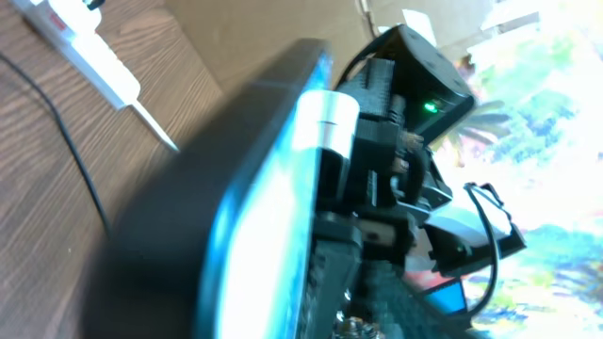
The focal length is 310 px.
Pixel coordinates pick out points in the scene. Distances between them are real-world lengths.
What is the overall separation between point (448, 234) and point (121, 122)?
49.5 centimetres

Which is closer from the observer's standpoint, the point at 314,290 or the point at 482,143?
the point at 314,290

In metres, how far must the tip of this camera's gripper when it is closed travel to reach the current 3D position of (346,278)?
0.041

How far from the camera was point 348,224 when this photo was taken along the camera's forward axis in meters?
0.147

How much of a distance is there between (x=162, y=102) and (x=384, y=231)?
0.541m

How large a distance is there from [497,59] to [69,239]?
1.033m

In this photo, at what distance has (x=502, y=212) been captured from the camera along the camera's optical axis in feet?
1.264

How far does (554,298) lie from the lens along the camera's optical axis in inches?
71.49

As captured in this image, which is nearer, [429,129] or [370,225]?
[370,225]

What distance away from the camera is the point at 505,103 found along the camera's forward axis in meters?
0.947

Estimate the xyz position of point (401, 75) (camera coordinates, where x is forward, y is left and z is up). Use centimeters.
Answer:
(17.8, -5.8, 5.5)

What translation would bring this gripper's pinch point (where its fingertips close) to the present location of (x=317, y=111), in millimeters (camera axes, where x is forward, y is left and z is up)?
(8, -6, 53)

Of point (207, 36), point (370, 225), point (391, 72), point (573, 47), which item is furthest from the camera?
point (573, 47)

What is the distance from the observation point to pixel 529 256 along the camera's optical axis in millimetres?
1503

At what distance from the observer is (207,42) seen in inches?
30.60

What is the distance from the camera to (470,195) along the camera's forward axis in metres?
0.315

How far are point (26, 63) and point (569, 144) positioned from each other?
4.800 feet

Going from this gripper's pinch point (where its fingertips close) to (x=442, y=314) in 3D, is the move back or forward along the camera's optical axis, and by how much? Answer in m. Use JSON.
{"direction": "back", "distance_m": 0.024}

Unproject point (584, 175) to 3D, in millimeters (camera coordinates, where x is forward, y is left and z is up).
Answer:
(1177, -1097, -20)

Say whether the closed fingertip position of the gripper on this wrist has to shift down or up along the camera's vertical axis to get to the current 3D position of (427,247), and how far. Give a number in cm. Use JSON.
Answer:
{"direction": "down", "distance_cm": 7.4}

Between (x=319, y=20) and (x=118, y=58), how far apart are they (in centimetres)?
46.2

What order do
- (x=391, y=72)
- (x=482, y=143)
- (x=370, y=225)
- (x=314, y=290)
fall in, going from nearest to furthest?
(x=314, y=290)
(x=370, y=225)
(x=391, y=72)
(x=482, y=143)

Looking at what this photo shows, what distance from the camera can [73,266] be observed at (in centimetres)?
31.9

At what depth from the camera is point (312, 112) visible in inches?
4.05

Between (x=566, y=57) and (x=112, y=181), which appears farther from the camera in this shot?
(x=566, y=57)

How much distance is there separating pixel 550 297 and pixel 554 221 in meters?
0.790

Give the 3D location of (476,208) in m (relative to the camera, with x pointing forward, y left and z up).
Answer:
(0.327, -0.187, -0.041)
